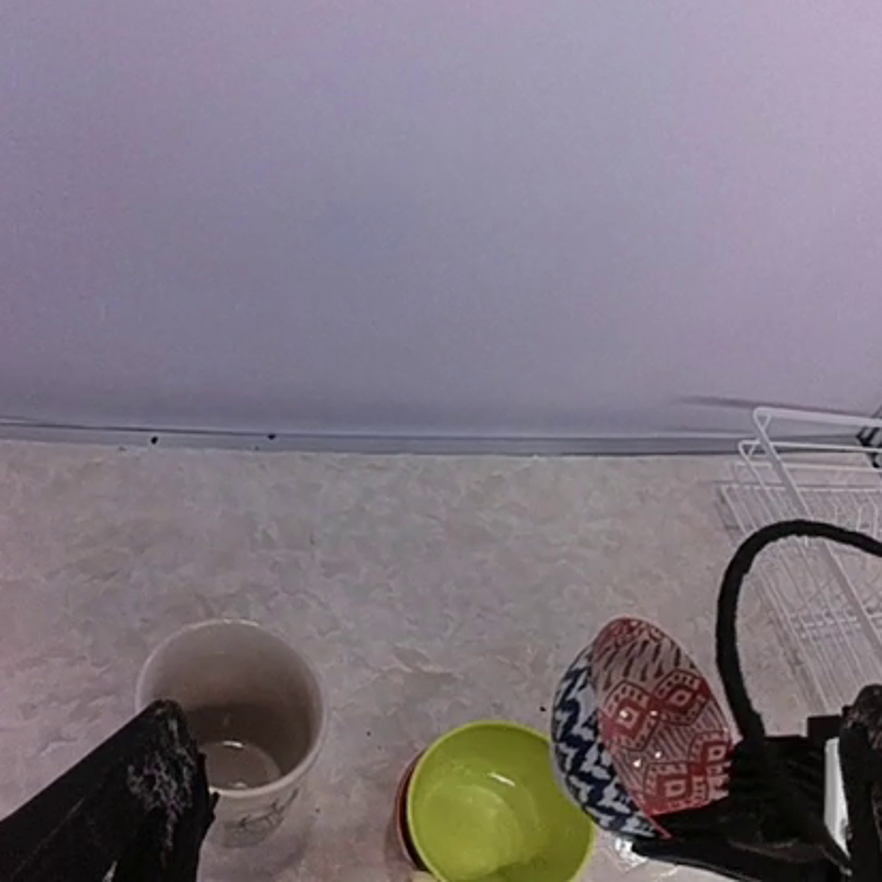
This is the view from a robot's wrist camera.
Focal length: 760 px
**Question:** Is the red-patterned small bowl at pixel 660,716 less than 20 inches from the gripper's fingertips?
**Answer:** Yes.

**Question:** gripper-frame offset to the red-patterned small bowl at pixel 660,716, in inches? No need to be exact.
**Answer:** Right: 3 inches / down: 7 inches / forward: 6 inches.

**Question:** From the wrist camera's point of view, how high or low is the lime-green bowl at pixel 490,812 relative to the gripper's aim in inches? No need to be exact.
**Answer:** Down: 13 inches.

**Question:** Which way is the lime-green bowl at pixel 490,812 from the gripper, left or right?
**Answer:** Left.

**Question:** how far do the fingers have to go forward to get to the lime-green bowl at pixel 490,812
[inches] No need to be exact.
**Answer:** Approx. 7 inches.

